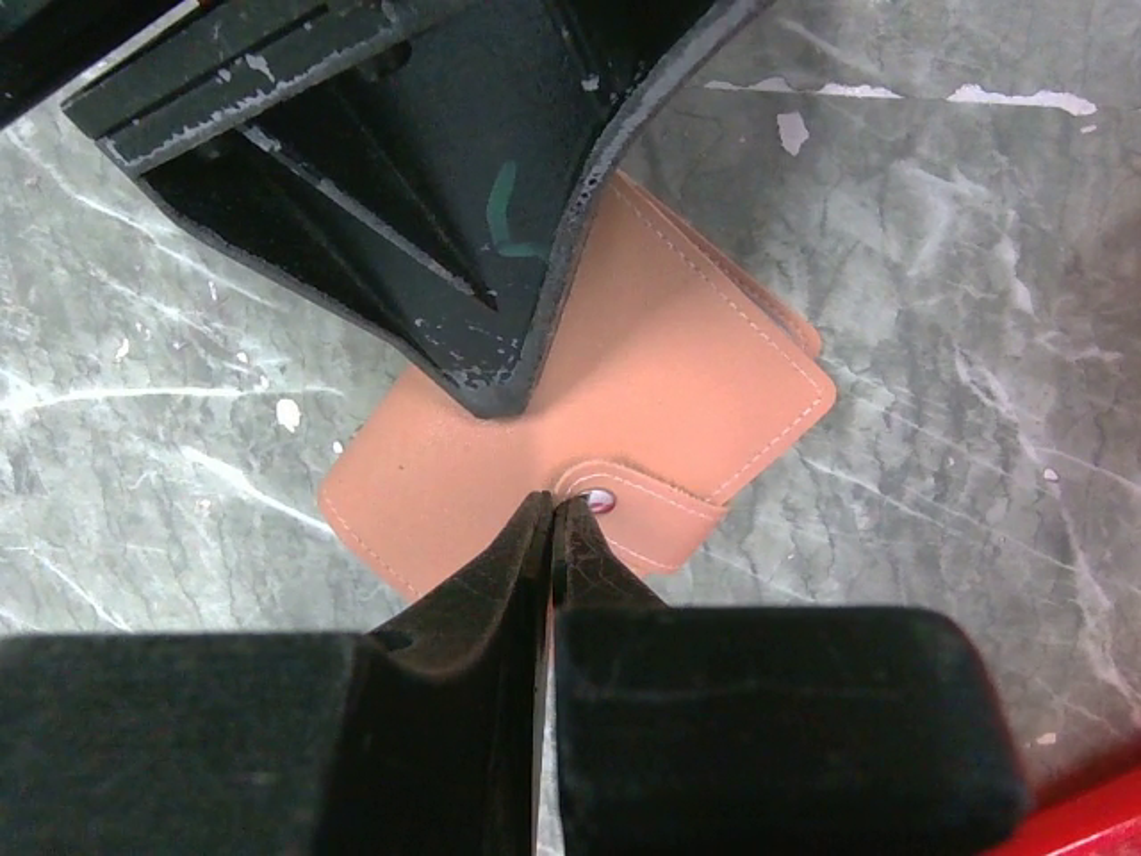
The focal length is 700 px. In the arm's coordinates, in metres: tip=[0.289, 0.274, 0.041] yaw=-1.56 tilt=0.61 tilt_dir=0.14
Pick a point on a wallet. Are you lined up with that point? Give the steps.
Wallet: pixel (683, 378)
Spot straight below the gripper: (572, 492)
Offset right in the picture ≈ 0.023 m
Offset up in the picture ≈ 0.026 m
Picture right, in the arm's axes = (cos(yaw), sin(yaw)) = (cos(-1.56), sin(-1.56)) = (0.011, -1.000)
Picture up, in the arm's axes = (-sin(yaw), cos(yaw)) = (1.000, 0.011)
Move = offset right × picture right + offset up × picture up = 0.023 × (0.011, -1.000) + 0.026 × (1.000, 0.011) = (0.026, -0.023) m
Goal = tip + move = (0.289, 0.274) + (0.026, -0.023) = (0.315, 0.251) m
Distance to move = √(0.026² + (-0.023)²) = 0.035 m
Lined up (within 0.02 m)? 0.035 ≥ 0.02, so no
